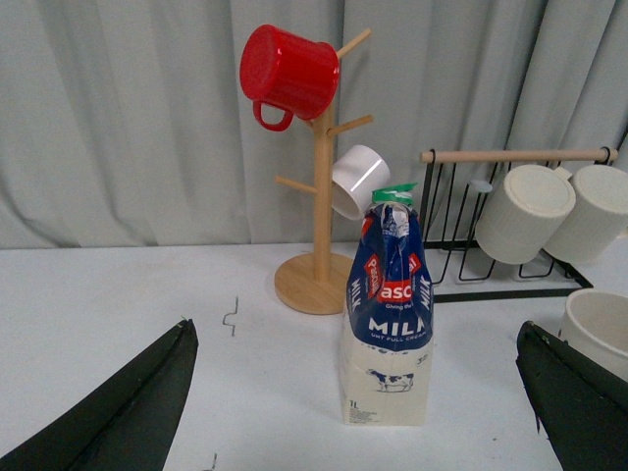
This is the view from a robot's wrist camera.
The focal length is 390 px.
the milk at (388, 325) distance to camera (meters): 0.27
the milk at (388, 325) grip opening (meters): 0.07
